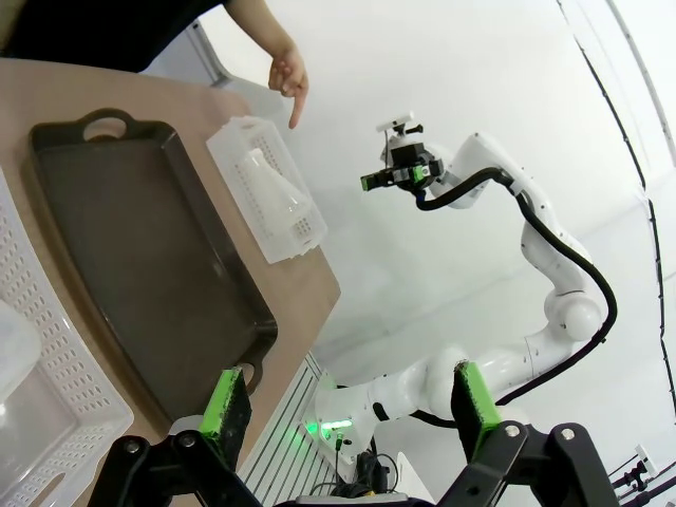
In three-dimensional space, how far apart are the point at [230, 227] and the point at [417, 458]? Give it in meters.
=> around 1.759 m
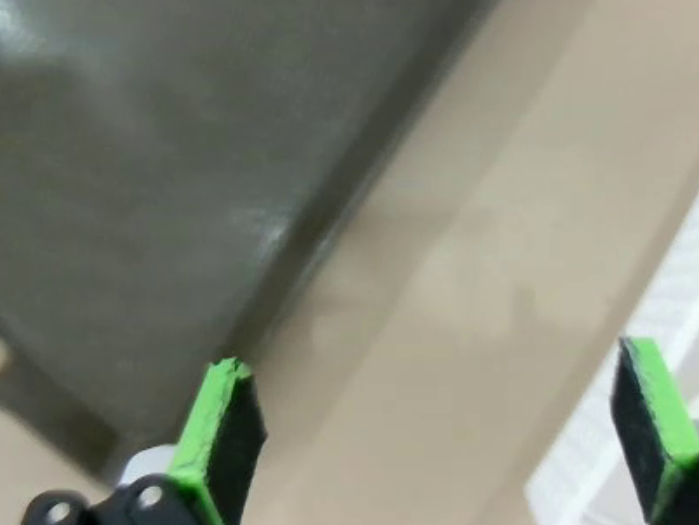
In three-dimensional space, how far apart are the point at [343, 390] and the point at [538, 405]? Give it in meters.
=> around 0.087 m
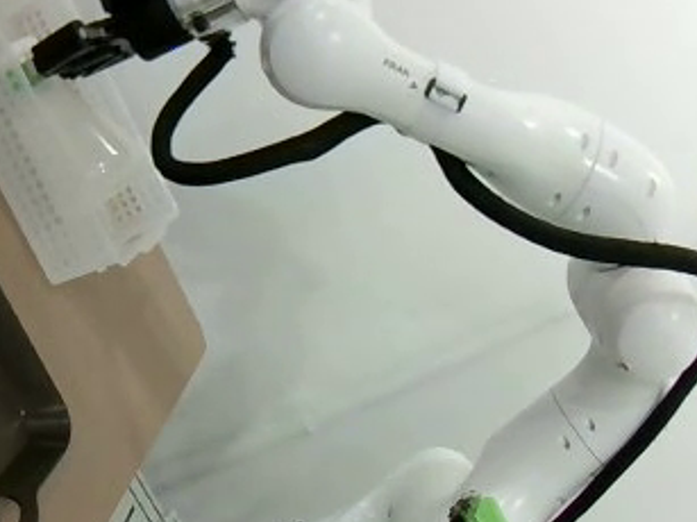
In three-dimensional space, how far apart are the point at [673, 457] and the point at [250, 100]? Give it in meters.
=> around 1.172 m
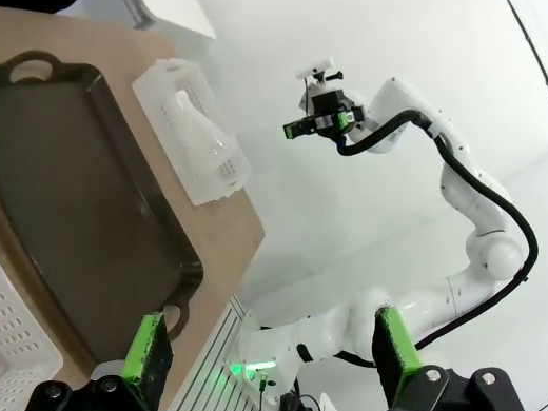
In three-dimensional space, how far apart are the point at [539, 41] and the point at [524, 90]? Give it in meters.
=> around 0.222 m
